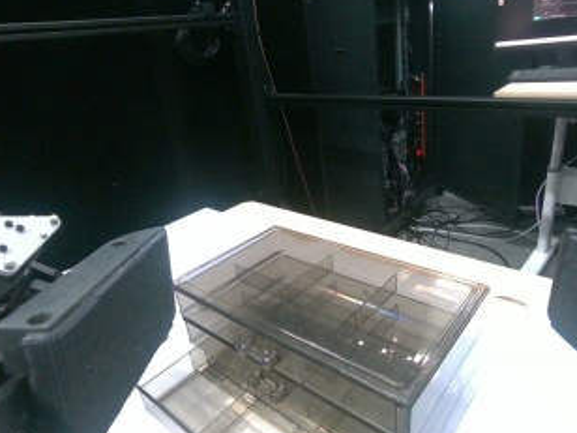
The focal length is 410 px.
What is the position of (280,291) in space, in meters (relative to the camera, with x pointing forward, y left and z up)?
(0.356, 0.007, -0.065)

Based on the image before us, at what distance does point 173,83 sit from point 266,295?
3.942 ft

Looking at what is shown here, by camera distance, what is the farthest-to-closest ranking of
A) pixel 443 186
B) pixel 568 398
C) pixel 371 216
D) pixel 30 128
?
pixel 443 186 > pixel 371 216 > pixel 30 128 > pixel 568 398

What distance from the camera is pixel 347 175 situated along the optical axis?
6.122ft

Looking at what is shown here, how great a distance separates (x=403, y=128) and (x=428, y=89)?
0.292m

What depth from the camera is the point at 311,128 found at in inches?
72.21

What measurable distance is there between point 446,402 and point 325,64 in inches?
63.72

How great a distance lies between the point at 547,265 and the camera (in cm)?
158.4

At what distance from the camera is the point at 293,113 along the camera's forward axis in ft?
5.728

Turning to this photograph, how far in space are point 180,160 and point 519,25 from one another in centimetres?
129.1

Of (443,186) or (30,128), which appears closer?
(30,128)

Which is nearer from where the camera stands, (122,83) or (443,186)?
(122,83)

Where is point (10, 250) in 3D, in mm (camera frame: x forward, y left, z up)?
(274, 180, -22)

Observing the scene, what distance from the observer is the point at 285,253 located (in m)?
0.421

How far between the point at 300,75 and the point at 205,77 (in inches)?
17.00

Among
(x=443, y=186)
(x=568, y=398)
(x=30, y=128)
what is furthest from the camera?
(x=443, y=186)

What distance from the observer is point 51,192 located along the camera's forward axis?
1169 mm

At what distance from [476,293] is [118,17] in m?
1.295

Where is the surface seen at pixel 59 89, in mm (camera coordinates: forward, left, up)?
(1133, 619, 345)

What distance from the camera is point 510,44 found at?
4.655ft

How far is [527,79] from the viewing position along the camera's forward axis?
1.240 metres

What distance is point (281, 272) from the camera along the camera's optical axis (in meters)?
0.392

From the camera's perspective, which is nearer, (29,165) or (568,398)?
(568,398)
